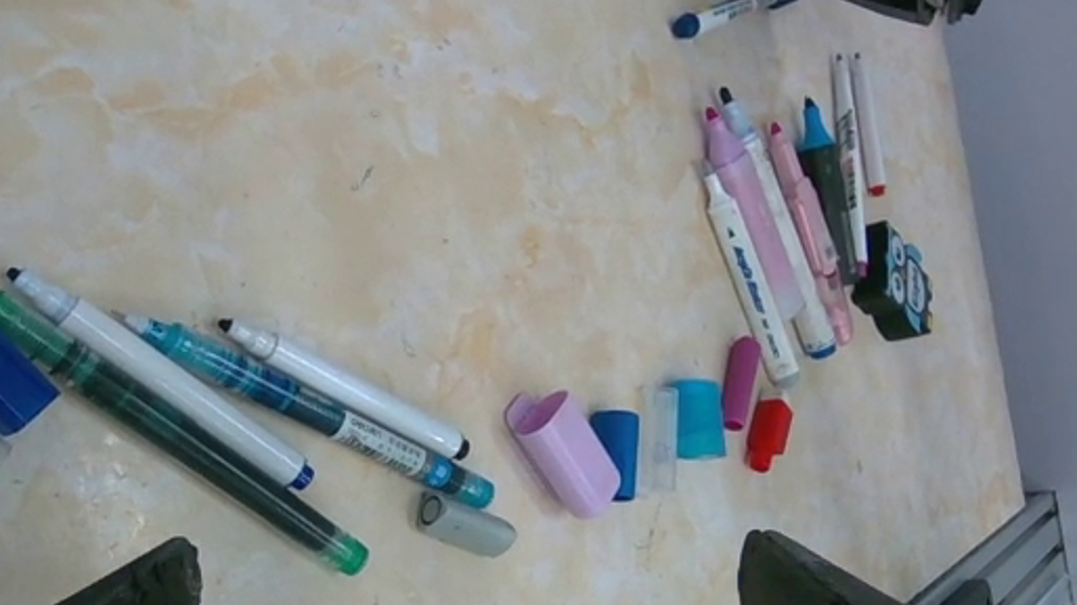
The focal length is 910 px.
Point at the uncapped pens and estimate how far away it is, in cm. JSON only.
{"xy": [193, 394], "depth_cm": 21.3}
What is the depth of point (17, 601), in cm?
19.0
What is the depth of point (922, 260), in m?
0.59
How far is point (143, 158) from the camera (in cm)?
22.0
